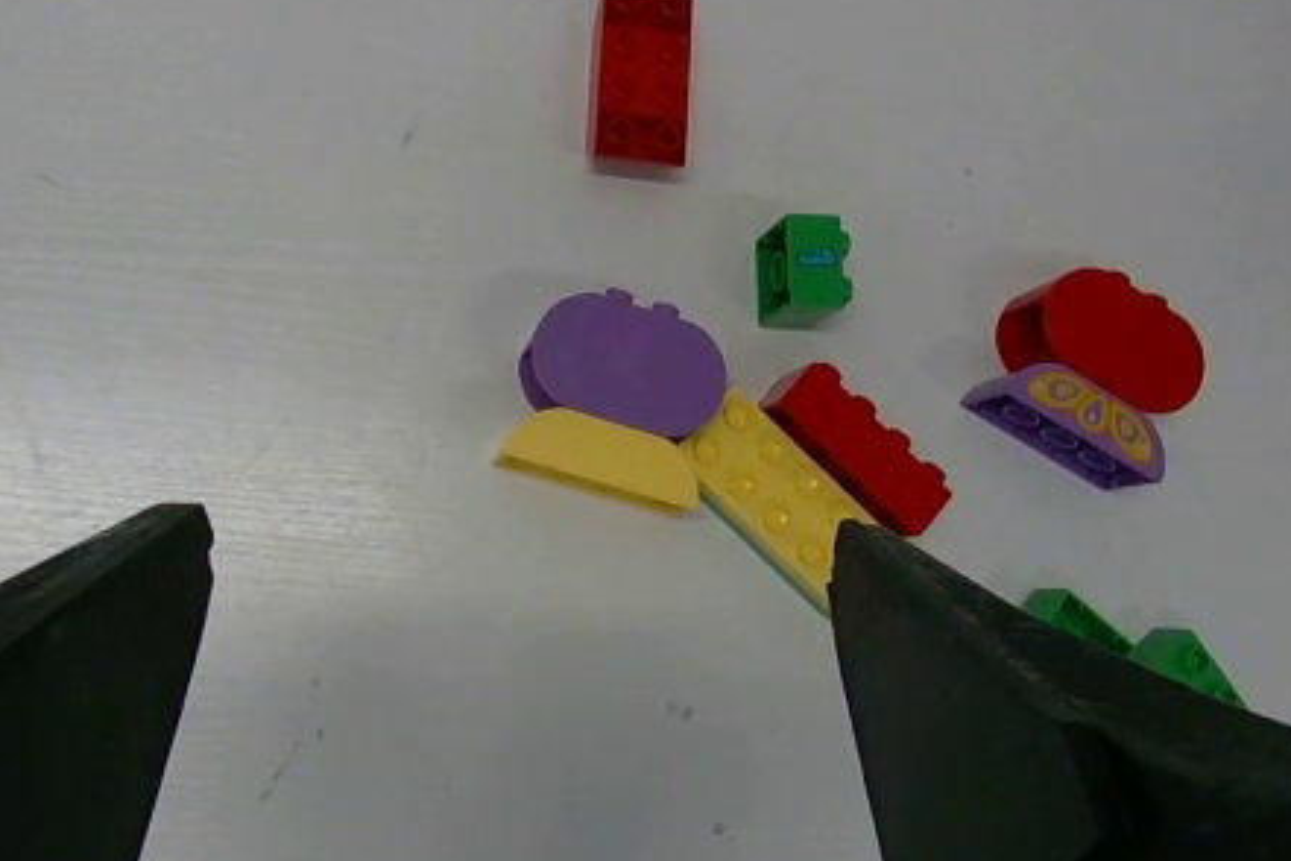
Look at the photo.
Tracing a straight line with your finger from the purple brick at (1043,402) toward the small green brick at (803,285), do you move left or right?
left
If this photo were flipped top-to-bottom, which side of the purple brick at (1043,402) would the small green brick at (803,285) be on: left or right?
left
